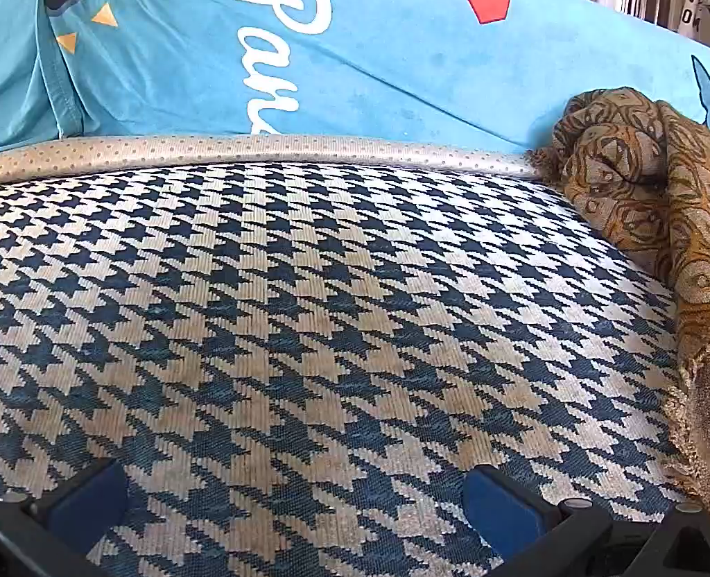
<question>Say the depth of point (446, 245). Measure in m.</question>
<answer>0.266 meters</answer>
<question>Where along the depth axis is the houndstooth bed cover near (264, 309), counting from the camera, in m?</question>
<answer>0.207 meters</answer>
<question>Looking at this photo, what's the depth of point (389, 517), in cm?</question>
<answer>13.5 centimeters</answer>
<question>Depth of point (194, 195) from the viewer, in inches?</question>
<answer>11.3 inches</answer>
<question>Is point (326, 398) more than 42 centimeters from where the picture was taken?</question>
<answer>no</answer>
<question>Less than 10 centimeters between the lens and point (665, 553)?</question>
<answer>yes</answer>
